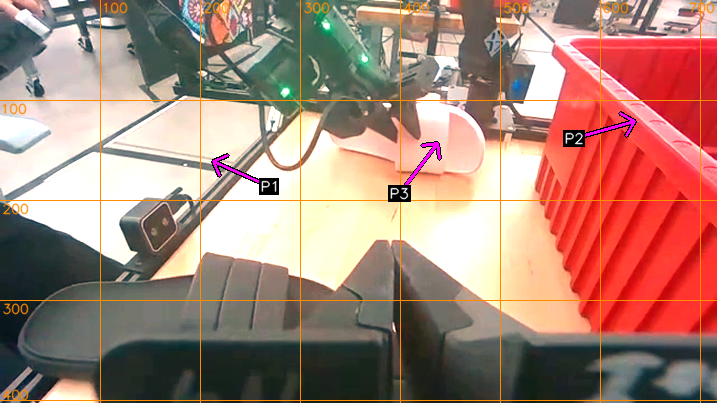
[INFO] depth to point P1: 2373 mm.
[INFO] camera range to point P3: 524 mm.
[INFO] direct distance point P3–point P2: 278 mm.
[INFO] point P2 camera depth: 261 mm.
